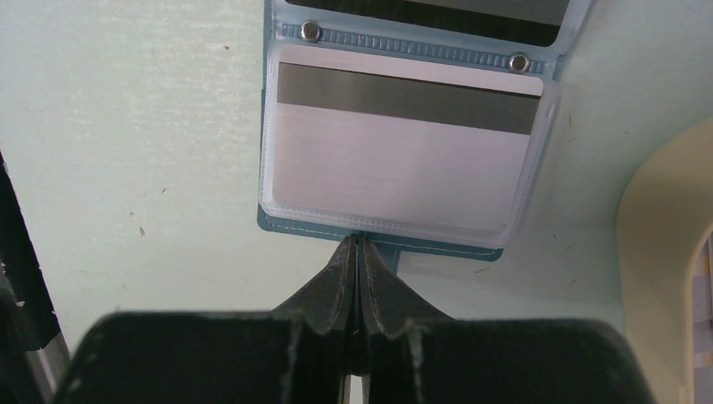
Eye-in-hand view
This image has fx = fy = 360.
> can u tell if the card holder at [409, 107] is left or right of gripper
Answer in JSON.
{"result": "right"}
> In gripper-forward terms, how far away is the card holder at [409, 107] from the tips? In cm, please. Answer in JSON.
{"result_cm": 1.7}
